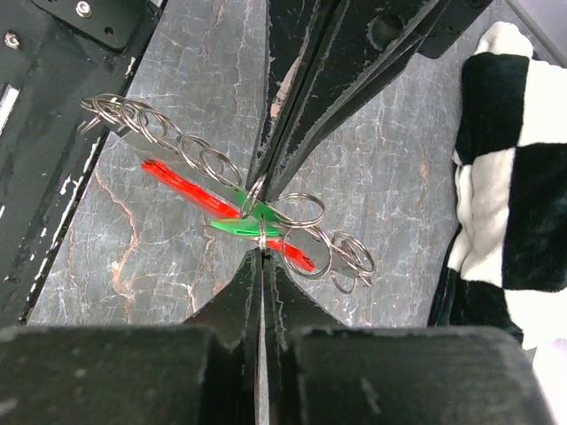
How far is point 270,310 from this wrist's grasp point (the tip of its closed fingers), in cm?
6.1

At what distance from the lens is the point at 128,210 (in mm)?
304

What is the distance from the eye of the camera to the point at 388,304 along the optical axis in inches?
17.96

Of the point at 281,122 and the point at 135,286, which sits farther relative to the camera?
the point at 135,286

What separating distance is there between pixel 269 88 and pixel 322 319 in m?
0.072

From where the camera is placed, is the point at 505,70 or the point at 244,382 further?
the point at 505,70

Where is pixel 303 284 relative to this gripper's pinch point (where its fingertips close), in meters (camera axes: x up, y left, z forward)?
(-0.057, -0.028, 0.245)

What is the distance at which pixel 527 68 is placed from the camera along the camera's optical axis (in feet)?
1.421

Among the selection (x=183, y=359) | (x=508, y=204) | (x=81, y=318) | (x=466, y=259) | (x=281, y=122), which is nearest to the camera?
(x=183, y=359)

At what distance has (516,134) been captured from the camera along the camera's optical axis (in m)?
0.417

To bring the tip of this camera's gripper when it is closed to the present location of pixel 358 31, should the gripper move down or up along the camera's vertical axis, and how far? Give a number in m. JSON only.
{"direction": "up", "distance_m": 0.063}

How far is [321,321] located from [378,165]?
0.374m

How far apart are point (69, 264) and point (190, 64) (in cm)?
19.0

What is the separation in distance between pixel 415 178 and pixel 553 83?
16.8 centimetres

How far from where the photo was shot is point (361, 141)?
1.374ft

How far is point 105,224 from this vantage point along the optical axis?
296 mm

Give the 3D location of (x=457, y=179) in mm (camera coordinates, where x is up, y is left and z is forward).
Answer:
(41, -217, 488)

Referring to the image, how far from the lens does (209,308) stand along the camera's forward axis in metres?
0.089

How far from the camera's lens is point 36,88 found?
0.866 ft

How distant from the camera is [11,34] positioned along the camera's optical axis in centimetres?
25.0

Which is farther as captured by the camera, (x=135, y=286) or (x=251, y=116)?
(x=251, y=116)

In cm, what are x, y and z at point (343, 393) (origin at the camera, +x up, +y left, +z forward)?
(-1.4, -0.5, 3.1)

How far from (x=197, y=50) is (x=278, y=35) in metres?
0.245

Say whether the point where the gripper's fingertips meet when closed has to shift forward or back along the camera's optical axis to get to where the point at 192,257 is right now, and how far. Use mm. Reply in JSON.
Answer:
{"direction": "forward", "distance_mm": 184}

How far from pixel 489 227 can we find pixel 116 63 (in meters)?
0.415

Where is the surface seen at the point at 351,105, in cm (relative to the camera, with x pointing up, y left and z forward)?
(4.2, -2.7, 15.3)

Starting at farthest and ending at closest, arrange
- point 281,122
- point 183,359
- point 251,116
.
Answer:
point 251,116
point 281,122
point 183,359
